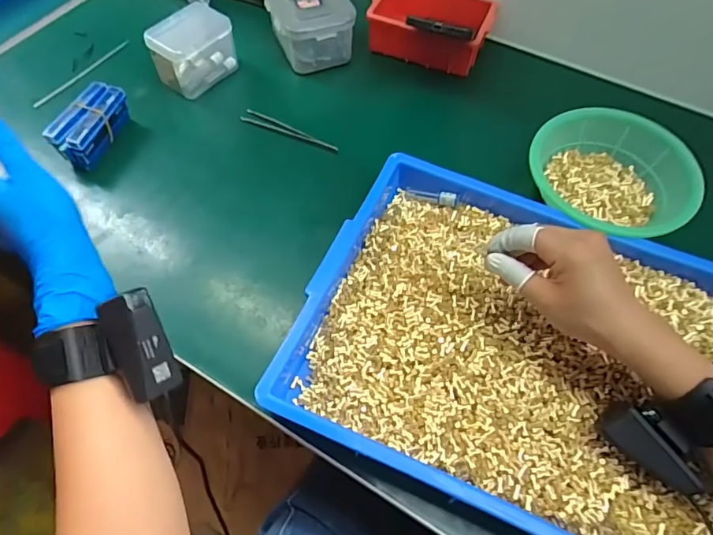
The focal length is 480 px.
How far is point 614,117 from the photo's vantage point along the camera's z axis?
53.8 cm

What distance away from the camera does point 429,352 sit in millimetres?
412

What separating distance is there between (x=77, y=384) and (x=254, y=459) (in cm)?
75.3

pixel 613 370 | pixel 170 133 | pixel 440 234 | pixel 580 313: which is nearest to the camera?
pixel 580 313

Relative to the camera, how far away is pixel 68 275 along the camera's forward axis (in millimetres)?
321

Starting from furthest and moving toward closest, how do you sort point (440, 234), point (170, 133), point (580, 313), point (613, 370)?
1. point (170, 133)
2. point (440, 234)
3. point (613, 370)
4. point (580, 313)

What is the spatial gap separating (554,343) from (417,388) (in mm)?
126

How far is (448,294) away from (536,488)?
0.557 ft

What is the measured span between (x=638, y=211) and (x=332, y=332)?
0.353 meters

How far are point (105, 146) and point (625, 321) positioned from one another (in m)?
0.553

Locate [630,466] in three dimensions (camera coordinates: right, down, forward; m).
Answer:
(0.207, 0.151, 0.368)

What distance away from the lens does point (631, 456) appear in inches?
14.10

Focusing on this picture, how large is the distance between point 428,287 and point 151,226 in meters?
0.299

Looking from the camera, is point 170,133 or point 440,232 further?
point 170,133

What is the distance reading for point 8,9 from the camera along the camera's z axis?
27.17 inches

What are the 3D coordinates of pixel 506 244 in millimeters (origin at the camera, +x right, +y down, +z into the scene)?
(116, -18, 377)

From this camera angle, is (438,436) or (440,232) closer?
(438,436)

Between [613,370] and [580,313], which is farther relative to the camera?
[613,370]

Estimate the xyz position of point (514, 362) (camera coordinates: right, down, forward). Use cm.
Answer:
(13.2, 8.0, 40.8)

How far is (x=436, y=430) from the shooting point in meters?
0.377

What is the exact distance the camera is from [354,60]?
0.658 metres

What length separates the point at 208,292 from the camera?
1.555 feet

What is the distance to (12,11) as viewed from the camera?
69.0 centimetres
